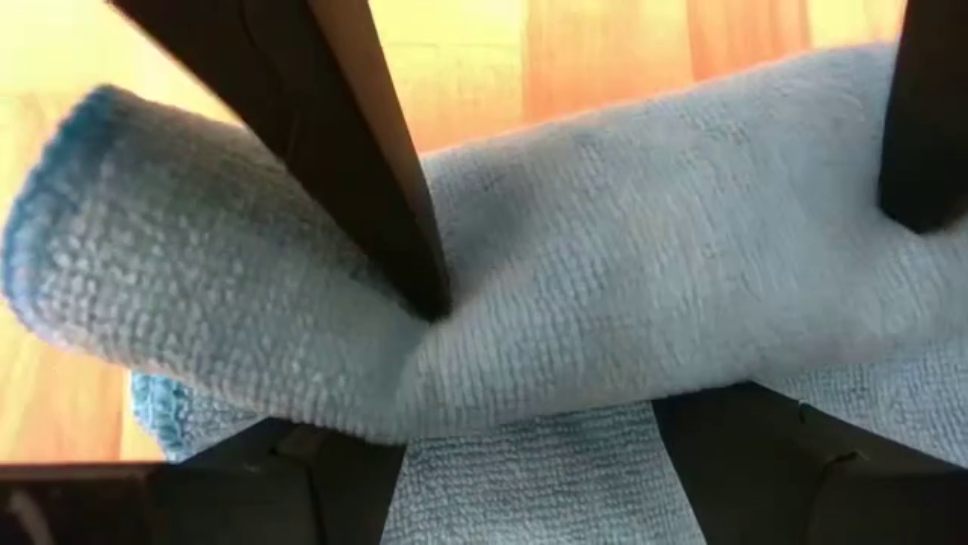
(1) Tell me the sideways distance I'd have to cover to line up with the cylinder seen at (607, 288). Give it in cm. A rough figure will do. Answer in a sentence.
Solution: Compared with the fingertips, the cylinder seen at (607, 288) sits off to the side by 1 cm right.
